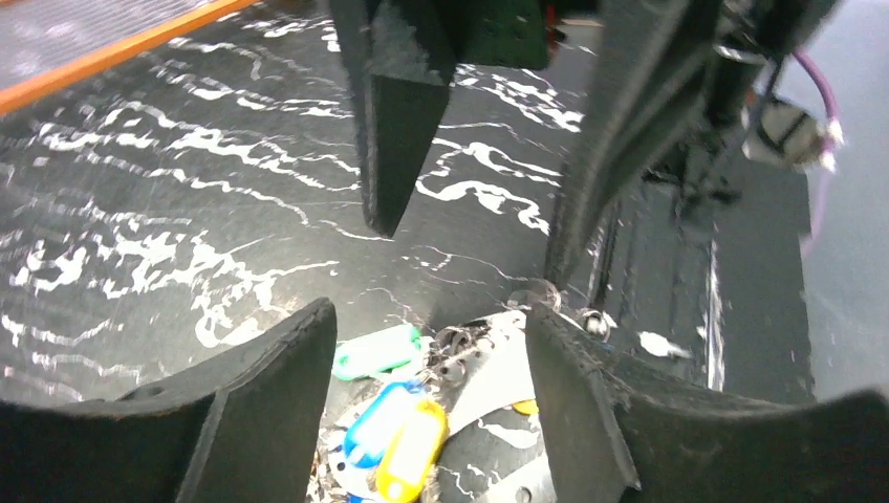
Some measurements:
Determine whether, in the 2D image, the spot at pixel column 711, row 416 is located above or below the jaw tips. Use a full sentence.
In the 2D image, the spot at pixel column 711, row 416 is below the jaw tips.
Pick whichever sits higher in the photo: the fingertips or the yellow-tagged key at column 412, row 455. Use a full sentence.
The fingertips are higher in the photo.
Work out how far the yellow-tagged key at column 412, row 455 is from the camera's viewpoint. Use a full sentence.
In camera coordinates, the yellow-tagged key at column 412, row 455 has a depth of 8.2 inches.
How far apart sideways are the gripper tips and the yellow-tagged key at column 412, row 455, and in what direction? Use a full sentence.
Measured left/right from the fingertips, the yellow-tagged key at column 412, row 455 sits 0.3 inches to the left.
